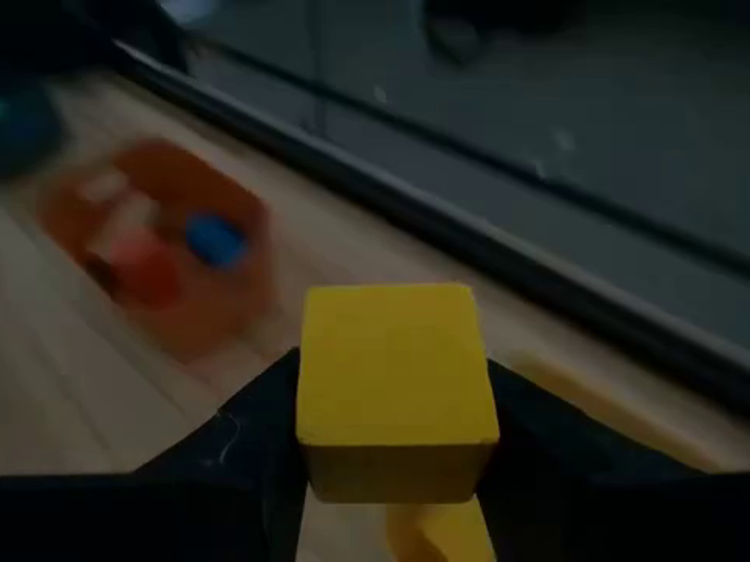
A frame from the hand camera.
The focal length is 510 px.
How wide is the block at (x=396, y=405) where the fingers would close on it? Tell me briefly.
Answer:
Around 0.03m across.
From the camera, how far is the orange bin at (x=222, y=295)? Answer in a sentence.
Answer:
Its depth is about 0.28m.
